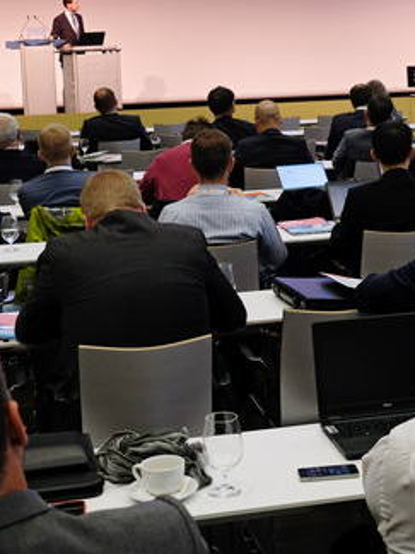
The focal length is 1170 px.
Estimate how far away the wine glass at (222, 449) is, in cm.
246.3
